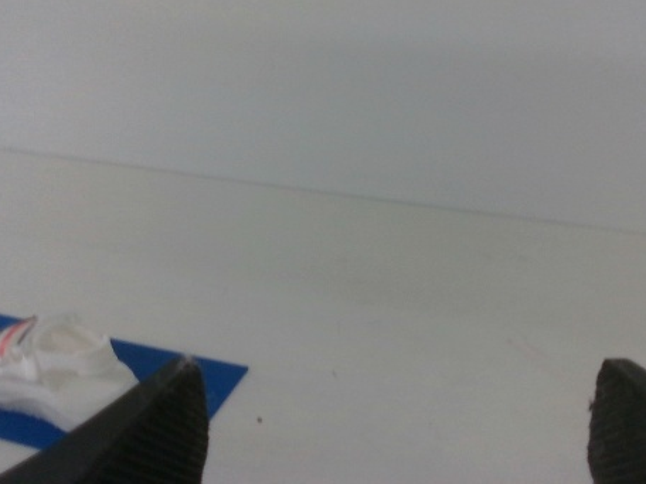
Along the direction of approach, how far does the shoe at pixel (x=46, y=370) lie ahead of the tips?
21 centimetres.
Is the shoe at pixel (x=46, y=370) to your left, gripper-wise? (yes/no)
Yes.
